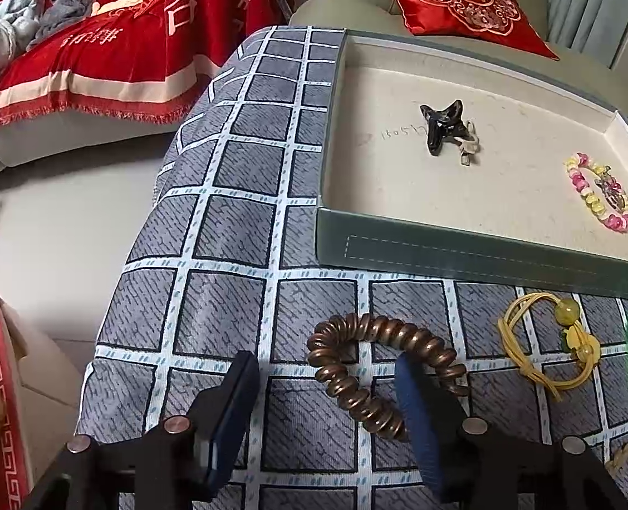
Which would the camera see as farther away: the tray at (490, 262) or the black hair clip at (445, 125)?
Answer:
black hair clip
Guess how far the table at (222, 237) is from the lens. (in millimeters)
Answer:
154
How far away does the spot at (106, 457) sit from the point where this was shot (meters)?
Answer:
0.063
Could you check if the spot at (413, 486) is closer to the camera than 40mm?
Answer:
no
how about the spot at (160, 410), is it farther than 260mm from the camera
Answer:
no
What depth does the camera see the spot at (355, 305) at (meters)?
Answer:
0.140
